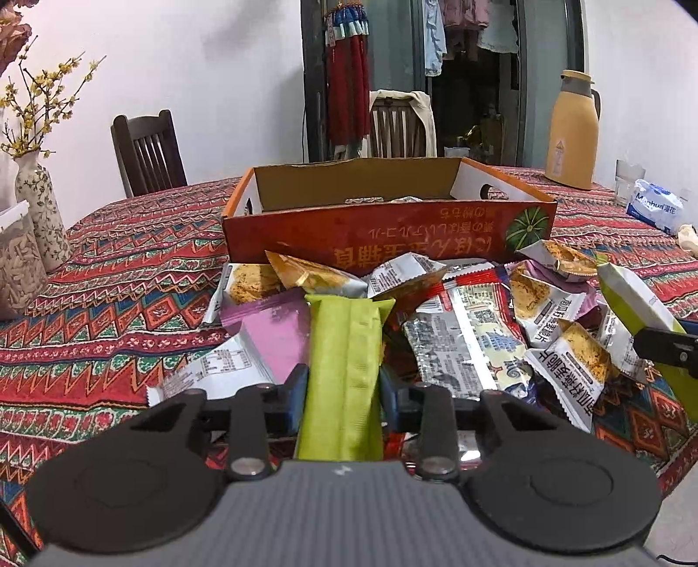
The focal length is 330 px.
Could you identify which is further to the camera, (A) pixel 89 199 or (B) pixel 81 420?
(A) pixel 89 199

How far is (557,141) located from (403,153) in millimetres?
1125

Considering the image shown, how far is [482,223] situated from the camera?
28.1 centimetres

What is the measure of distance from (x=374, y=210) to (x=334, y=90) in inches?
58.46

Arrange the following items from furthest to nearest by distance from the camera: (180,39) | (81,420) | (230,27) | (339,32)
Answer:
(230,27) > (339,32) > (180,39) > (81,420)

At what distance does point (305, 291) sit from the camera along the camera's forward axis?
0.734 ft

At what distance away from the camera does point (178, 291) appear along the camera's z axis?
0.948ft

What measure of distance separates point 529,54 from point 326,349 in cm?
281.2

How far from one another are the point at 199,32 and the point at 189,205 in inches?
61.34

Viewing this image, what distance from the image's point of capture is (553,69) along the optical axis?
70.64 inches

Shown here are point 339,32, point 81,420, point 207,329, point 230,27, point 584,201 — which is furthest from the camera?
point 230,27

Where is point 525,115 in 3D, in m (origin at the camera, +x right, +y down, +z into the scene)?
(1.431, -1.395, 2.028)

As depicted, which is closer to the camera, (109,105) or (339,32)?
(109,105)

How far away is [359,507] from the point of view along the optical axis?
4.8cm

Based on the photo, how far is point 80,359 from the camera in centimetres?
20.5

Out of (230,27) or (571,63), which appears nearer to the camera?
(230,27)

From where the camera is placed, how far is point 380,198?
0.484 meters

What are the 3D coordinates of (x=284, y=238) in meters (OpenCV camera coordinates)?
(-0.049, -0.043, 0.261)

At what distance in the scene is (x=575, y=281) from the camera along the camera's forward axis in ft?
0.762

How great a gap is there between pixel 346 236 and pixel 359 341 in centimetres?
13.2

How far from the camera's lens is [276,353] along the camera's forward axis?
187 mm

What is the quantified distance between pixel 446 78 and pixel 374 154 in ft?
7.782

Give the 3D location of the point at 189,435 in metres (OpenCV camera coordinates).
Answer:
(-0.039, 0.036, 0.070)
